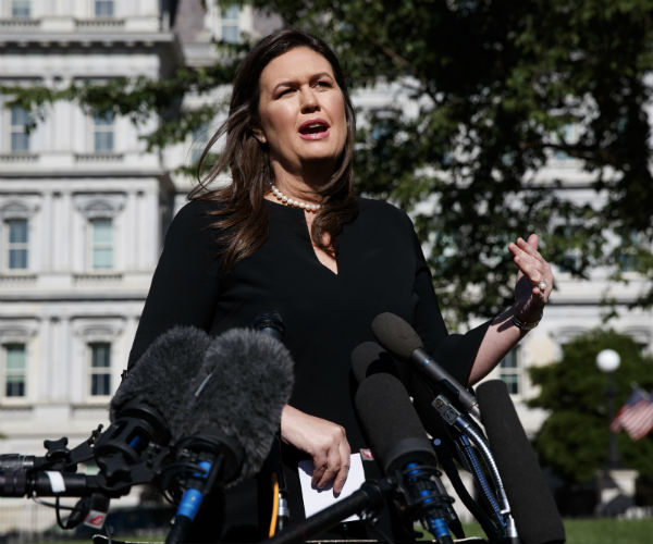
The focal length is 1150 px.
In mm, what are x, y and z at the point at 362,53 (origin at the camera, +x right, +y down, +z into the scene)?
(412, -2465, 13039)

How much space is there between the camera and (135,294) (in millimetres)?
42625

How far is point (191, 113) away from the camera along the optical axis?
1439cm

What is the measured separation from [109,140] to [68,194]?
255cm

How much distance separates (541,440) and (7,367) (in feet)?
64.4

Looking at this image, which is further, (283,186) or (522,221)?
(522,221)

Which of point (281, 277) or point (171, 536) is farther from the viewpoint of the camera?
point (281, 277)

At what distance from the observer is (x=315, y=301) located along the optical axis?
9.38 feet

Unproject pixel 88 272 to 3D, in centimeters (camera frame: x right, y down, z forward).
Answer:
(-884, 2, 4291)

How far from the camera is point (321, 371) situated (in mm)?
2816

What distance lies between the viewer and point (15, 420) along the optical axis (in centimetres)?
4181

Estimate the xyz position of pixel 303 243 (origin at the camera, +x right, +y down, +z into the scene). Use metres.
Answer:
(-0.06, -0.08, 3.02)

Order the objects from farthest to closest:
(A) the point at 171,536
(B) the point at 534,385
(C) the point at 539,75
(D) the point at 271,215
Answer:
(B) the point at 534,385 > (C) the point at 539,75 > (D) the point at 271,215 > (A) the point at 171,536

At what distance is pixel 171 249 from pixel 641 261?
35.5 feet

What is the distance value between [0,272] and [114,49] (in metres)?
9.34

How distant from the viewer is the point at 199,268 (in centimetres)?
286

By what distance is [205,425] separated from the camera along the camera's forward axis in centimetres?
206

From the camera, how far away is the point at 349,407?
110 inches

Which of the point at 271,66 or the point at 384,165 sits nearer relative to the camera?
the point at 271,66

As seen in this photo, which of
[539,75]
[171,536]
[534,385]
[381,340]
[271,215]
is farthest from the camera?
[534,385]

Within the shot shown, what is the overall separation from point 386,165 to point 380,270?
10.6 meters

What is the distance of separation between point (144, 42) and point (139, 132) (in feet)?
14.7

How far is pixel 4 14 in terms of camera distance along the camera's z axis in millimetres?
44281
